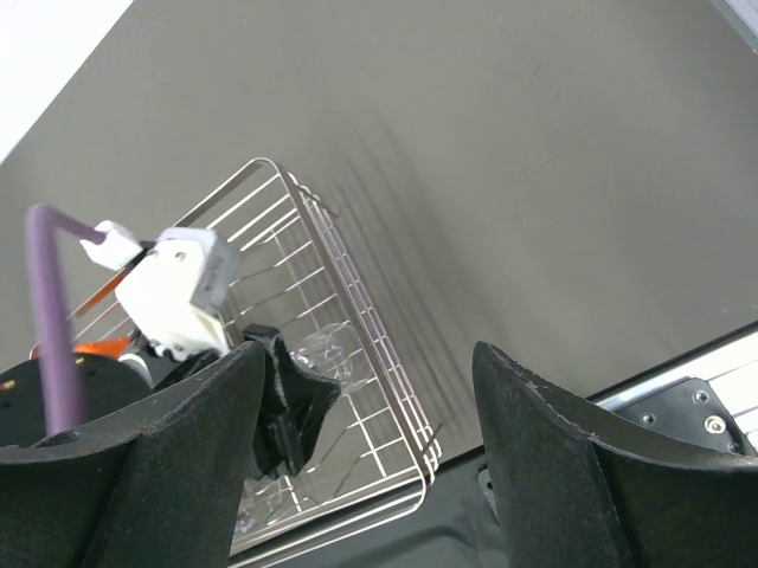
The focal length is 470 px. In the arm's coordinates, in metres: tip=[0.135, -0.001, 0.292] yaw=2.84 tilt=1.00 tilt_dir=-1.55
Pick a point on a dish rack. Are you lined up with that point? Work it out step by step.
Dish rack: at (370, 472)
Where the gripper would land if lowered vertically: (514, 326)
Gap right in the picture ≈ -0.141 m
Gap up in the picture ≈ -0.149 m
Picture right, in the arm's axes = (cos(yaw), sin(yaw)) = (cos(2.84), sin(2.84)) = (-0.955, 0.297)
Picture up, in the arm's axes = (-sin(yaw), cos(yaw)) = (-0.297, -0.955)
Move = gap right × picture right + gap up × picture up = -0.141 × (-0.955, 0.297) + (-0.149) × (-0.297, -0.955) = (0.179, 0.100) m
Target = tip + move = (0.135, -0.001) + (0.179, 0.100) = (0.314, 0.099) m
Length of the move = √(0.179² + 0.100²) = 0.205 m
Lined up (within 0.02 m)? 0.205 ≥ 0.02, so no
